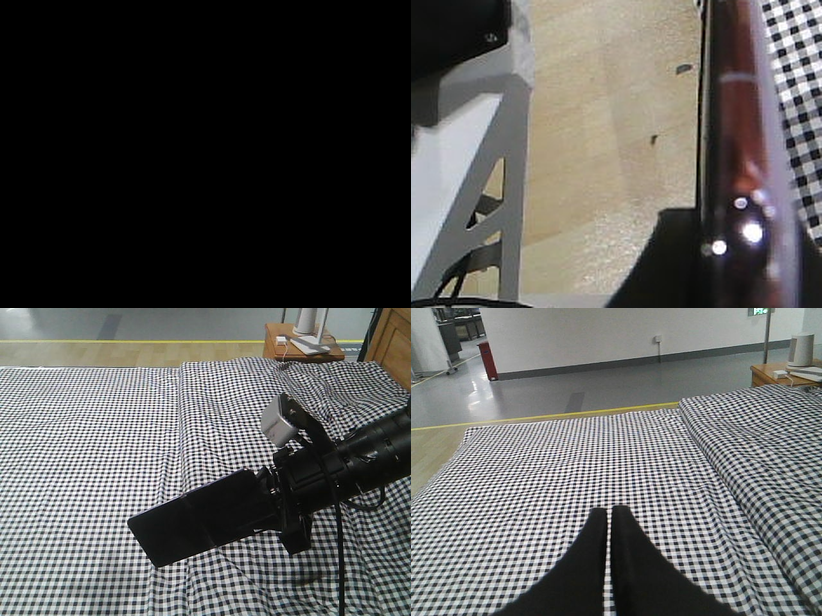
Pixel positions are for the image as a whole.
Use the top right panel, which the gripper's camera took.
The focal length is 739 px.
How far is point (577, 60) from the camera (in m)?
1.507
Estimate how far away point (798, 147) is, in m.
0.706
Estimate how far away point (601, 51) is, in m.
1.500
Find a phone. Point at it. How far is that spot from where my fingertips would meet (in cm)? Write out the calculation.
Where the fingertips would meet: pixel (729, 264), depth ≈ 12.0 cm
Phone: pixel (729, 42), depth ≈ 10.7 cm
Forward = object depth - fingertip depth = 10.7 - 12.0 = -1.3 cm
Right of the fingertips ≈ 0.0 cm
Down from the fingertips ≈ -3.5 cm
Straight-line distance = sqrt(forward^2 + right^2 + down^2) = sqrt((-1.3)^2 + 0.0^2 + (-3.5)^2) = 3.7 cm
